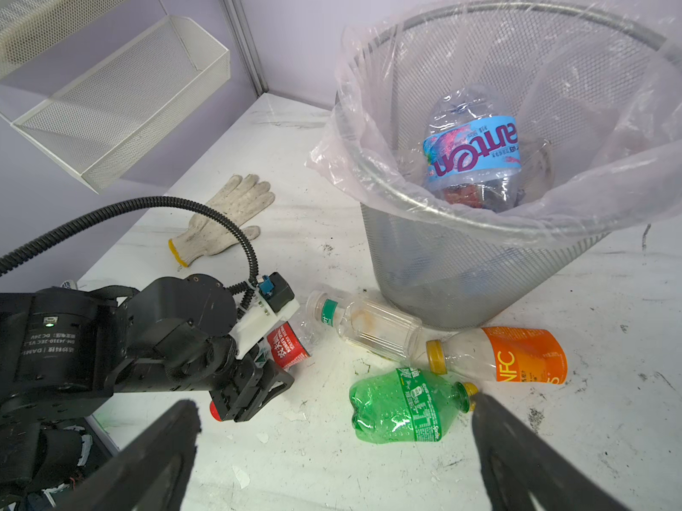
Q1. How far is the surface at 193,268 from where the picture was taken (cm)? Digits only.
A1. 52.4

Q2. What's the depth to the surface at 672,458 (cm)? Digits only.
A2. 33.1

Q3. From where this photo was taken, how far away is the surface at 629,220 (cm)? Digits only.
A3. 16.3

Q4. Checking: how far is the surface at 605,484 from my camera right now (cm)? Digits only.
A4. 32.7

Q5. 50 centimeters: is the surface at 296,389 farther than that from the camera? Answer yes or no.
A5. no

